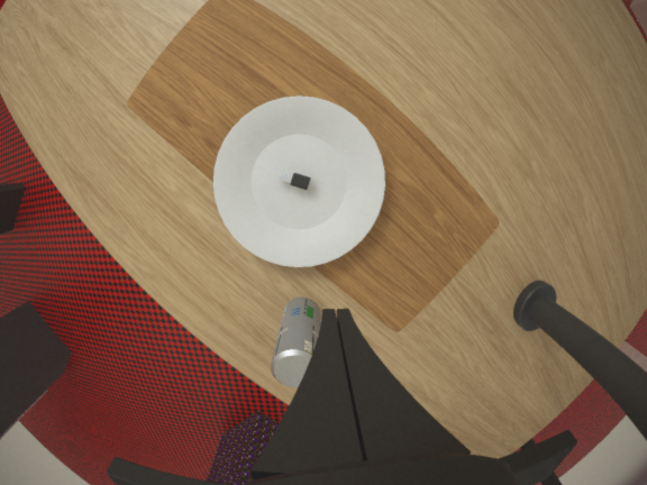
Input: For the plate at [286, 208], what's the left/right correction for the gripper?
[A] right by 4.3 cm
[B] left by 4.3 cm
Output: [B] left by 4.3 cm
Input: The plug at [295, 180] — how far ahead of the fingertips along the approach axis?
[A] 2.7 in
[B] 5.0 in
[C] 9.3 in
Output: [C] 9.3 in
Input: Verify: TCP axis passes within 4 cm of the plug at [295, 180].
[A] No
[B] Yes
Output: [A] No
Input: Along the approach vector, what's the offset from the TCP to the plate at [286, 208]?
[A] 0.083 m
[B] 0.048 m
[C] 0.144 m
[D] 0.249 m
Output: [D] 0.249 m
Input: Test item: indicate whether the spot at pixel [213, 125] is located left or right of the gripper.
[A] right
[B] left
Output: [B] left
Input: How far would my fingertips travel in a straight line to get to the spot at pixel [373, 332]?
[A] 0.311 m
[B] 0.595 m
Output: [A] 0.311 m
